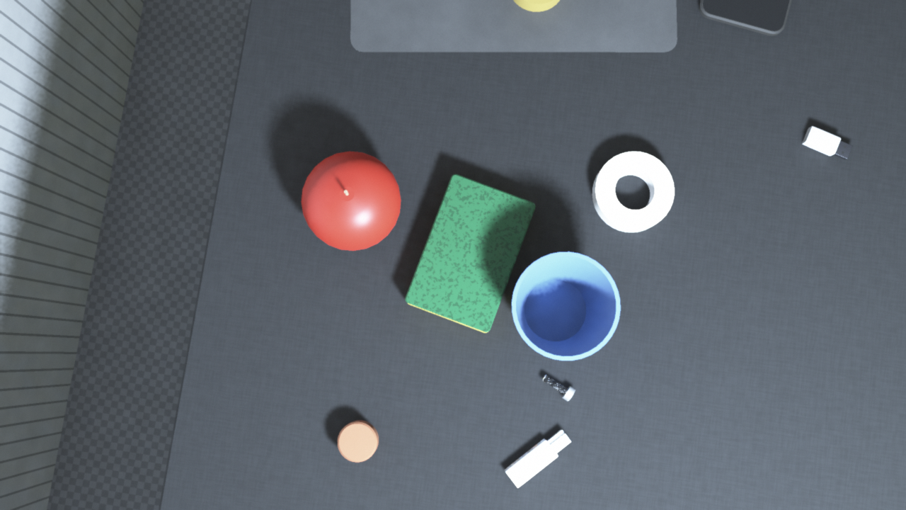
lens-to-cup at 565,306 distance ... 0.819m.
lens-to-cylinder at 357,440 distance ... 0.790m.
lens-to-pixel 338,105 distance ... 0.838m.
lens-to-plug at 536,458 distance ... 0.800m.
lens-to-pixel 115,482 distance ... 1.451m.
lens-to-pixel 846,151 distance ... 0.830m.
